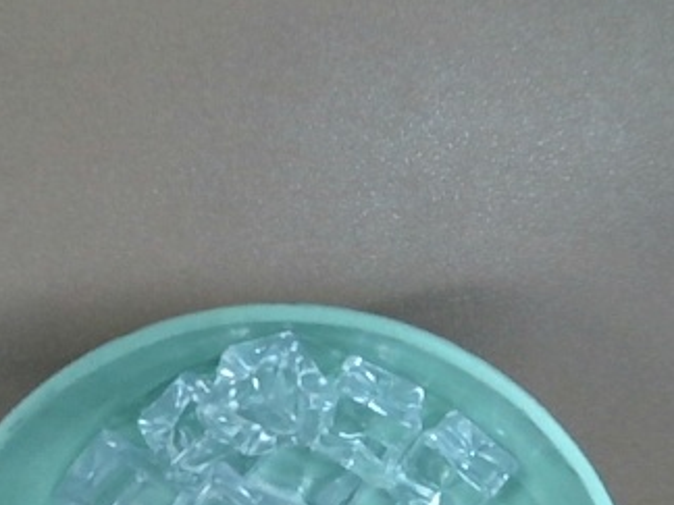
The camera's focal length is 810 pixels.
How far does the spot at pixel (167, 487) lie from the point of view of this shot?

6.6 inches

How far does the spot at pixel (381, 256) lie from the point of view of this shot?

7.6 inches

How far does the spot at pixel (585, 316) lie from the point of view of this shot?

7.6 inches

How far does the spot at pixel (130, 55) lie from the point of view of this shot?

7.6 inches

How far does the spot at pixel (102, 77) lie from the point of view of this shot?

7.6 inches

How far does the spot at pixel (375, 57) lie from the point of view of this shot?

7.6 inches

